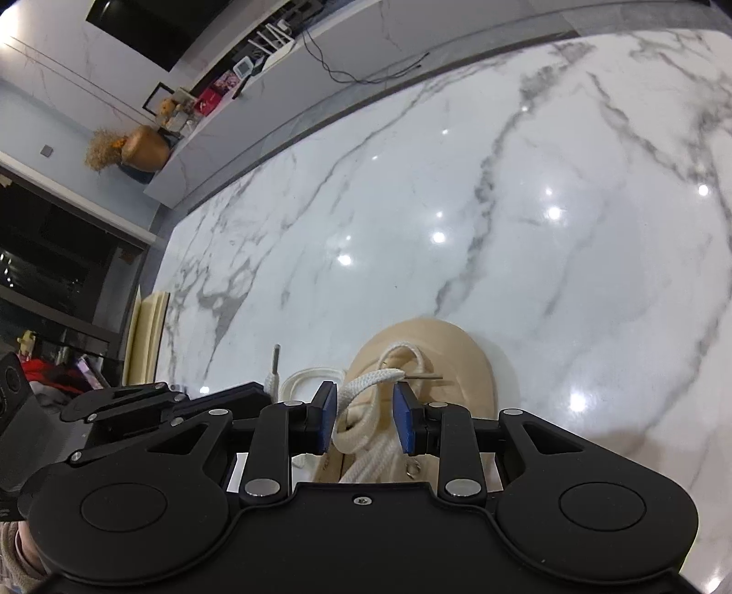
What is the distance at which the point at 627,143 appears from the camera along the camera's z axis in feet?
0.68

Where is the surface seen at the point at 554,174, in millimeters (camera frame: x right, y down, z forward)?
(165, -115, 247)

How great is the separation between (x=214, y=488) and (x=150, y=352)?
66.6cm

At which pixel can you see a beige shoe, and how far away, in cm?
[457,360], 19.7 cm

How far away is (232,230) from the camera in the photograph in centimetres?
56.1

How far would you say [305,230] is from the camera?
423mm

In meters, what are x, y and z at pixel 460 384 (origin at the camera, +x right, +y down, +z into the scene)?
(0.055, 0.044, 0.188)

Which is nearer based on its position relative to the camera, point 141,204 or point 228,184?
point 228,184

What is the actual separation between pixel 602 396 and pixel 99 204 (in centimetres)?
307.2

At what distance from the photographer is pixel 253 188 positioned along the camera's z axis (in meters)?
0.57

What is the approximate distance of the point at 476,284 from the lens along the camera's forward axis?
0.26 meters

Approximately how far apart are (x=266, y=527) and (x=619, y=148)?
0.34 m

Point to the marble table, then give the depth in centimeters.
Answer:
(503, 228), 26.4 centimeters

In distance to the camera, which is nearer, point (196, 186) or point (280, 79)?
point (280, 79)

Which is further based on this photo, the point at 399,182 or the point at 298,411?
the point at 399,182

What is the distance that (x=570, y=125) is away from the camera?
9.78 inches

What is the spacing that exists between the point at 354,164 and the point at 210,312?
0.32 meters

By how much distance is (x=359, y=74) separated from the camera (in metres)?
1.29

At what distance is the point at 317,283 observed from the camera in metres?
0.38
